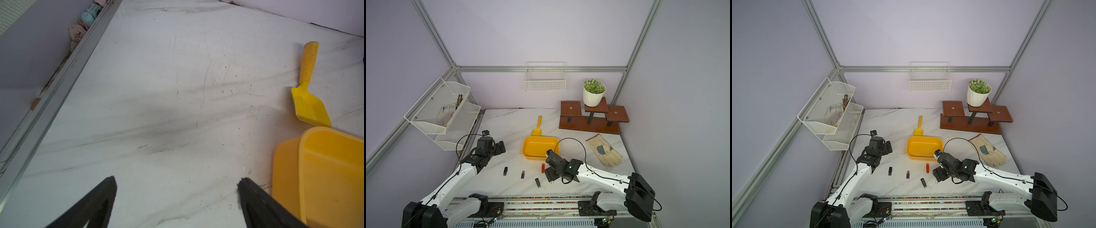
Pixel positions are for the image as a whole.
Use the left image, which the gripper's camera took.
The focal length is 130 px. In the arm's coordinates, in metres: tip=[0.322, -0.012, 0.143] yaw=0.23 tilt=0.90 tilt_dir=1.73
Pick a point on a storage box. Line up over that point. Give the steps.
Storage box: at (324, 177)
Spot straight below the gripper: (172, 179)
Error right in the image ≈ 0.266 m
Error up in the image ≈ 0.000 m
Image right, in the arm's axes = (cos(yaw), sin(yaw)) = (cos(0.23), sin(0.23)) = (0.974, 0.228)
Image up, in the arm's axes = (-sin(yaw), cos(yaw)) = (-0.228, 0.974)
Move = error right * image right + error up * image up = 0.266 * (0.974, 0.228) + 0.000 * (-0.228, 0.974) = (0.259, 0.061) m
Goal = tip + move = (0.322, -0.012) + (0.259, 0.061) = (0.581, 0.049) m
Distance to move = sqrt(0.259^2 + 0.061^2) = 0.266 m
Lined up before moving (within 0.02 m)? 0.266 >= 0.02, so no
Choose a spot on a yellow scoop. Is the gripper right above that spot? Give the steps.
Yellow scoop: at (307, 106)
Spot straight below the gripper: (172, 179)
Error right in the image ≈ 0.280 m
Error up in the image ≈ 0.126 m
Image right, in the arm's axes = (cos(yaw), sin(yaw)) = (cos(0.23), sin(0.23)) = (0.974, 0.228)
Image up, in the arm's axes = (-sin(yaw), cos(yaw)) = (-0.228, 0.974)
Move = error right * image right + error up * image up = 0.280 * (0.974, 0.228) + 0.126 * (-0.228, 0.974) = (0.244, 0.187) m
Goal = tip + move = (0.322, -0.012) + (0.244, 0.187) = (0.566, 0.175) m
Distance to move = sqrt(0.244^2 + 0.187^2) = 0.307 m
Lined up (within 0.02 m)? 0.307 >= 0.02, so no
